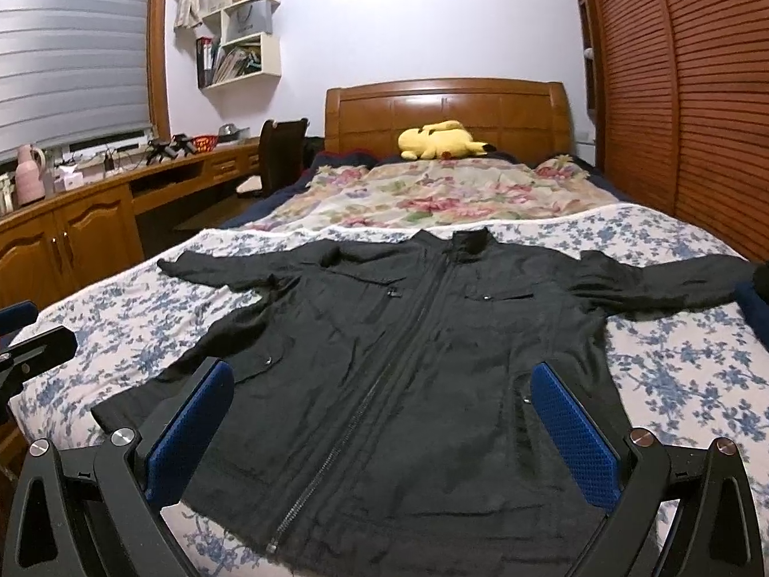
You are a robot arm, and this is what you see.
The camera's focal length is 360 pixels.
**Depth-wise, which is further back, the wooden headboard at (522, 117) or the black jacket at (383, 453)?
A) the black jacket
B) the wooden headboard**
B) the wooden headboard

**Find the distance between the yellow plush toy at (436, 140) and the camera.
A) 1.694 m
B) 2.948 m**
A) 1.694 m

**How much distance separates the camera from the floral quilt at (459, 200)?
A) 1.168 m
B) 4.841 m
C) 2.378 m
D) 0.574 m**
A) 1.168 m

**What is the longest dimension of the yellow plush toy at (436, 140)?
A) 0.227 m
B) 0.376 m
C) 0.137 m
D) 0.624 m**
B) 0.376 m

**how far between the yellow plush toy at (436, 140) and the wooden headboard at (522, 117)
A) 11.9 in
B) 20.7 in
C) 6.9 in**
B) 20.7 in

